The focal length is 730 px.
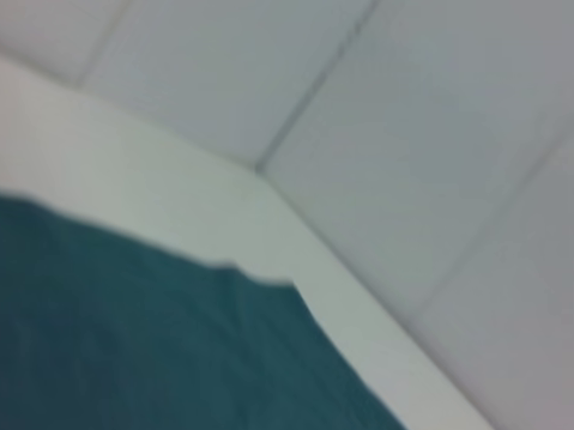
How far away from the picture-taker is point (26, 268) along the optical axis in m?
0.498

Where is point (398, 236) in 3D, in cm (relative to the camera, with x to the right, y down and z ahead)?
(15.9, 3.1, 105.8)

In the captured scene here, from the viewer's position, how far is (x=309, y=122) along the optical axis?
1.200m

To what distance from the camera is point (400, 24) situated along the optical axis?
1137mm

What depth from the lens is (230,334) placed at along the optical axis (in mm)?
623

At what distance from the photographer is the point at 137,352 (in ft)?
1.646

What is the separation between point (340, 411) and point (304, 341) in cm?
9.9

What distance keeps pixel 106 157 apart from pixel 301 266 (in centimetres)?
29.1

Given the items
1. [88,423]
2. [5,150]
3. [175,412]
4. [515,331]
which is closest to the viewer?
[88,423]

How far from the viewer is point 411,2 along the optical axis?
1133 millimetres

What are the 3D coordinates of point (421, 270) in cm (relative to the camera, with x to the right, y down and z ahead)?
(18.5, 7.6, 102.6)

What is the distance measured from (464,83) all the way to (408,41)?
125 mm

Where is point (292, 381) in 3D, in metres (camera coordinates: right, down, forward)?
(0.005, 0.141, 0.621)

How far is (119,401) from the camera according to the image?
0.442 metres

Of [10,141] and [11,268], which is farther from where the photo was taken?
[10,141]

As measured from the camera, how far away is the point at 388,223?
1072 mm

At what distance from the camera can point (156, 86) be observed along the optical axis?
1.033 metres

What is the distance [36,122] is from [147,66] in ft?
0.931

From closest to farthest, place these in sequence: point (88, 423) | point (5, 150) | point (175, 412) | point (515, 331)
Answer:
1. point (88, 423)
2. point (175, 412)
3. point (5, 150)
4. point (515, 331)

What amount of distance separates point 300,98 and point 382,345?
18.89 inches

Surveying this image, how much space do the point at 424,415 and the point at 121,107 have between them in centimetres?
57.2

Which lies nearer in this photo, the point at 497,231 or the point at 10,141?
the point at 10,141
